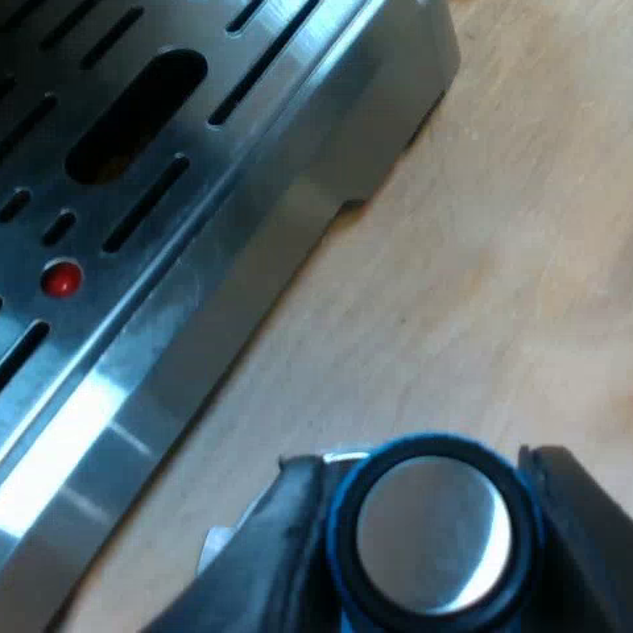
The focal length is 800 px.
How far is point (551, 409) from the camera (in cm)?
25.5
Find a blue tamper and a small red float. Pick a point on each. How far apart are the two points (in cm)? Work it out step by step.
Blue tamper: pixel (434, 521), depth: about 9.0 cm
Small red float: pixel (61, 280), depth: about 21.2 cm
Difference in the image plane: about 10.0 cm
Depth difference = 21.2 - 9.0 = 12.2 cm
Distance = sqrt(difference in the image plane^2 + depth difference^2) = sqrt(10.0^2 + 12.2^2) = 15.8 cm
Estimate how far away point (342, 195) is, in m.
0.26
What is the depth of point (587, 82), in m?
0.32
